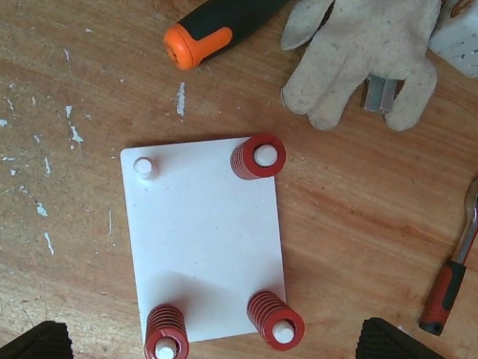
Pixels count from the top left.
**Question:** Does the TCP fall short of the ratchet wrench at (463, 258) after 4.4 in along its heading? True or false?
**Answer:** True.

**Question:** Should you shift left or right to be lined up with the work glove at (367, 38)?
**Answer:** Right.

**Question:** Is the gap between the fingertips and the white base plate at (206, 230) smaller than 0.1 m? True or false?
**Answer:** False.

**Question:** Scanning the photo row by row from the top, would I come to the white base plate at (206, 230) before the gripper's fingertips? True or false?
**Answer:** True.

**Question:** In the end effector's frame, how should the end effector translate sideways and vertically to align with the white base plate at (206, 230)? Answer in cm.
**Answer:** Left by 0.8 cm, down by 7.7 cm.

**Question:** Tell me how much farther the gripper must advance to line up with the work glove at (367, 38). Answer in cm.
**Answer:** 23.4 cm.

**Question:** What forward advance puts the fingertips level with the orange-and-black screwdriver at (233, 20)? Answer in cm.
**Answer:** 23.6 cm.

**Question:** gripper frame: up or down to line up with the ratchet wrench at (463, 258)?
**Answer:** Down.

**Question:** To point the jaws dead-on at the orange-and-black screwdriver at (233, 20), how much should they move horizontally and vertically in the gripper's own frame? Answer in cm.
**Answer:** Right by 1.1 cm, up by 7.3 cm.

